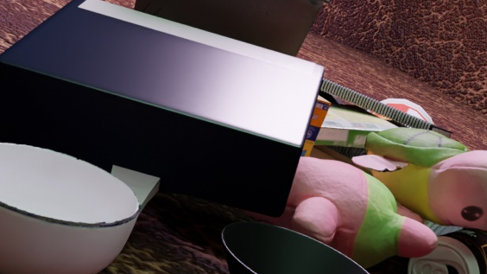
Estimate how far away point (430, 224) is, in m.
0.952
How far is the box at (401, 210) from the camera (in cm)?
91.2
